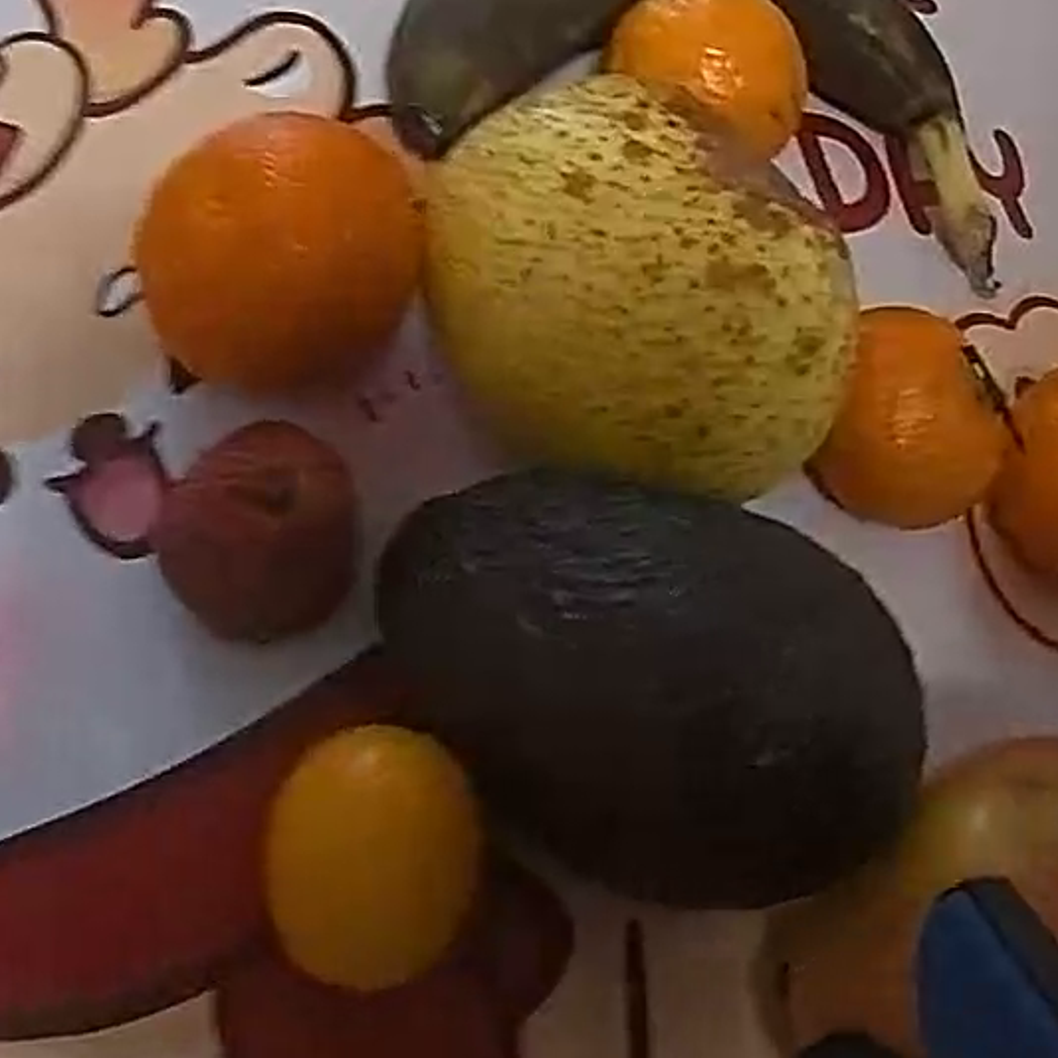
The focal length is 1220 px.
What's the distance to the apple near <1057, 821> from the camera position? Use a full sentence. From where the picture was taken, the apple near <1057, 821> is about 6.1 in away.
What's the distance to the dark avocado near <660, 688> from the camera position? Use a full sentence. From where the picture was taken, the dark avocado near <660, 688> is about 6.1 in away.
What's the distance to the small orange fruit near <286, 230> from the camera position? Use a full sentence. From where the picture was taken, the small orange fruit near <286, 230> is about 6.9 in away.
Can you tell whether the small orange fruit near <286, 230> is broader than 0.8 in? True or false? true
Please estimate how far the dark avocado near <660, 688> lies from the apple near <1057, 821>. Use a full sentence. The vector from the dark avocado near <660, 688> to the apple near <1057, 821> has a length of 2.6 in.
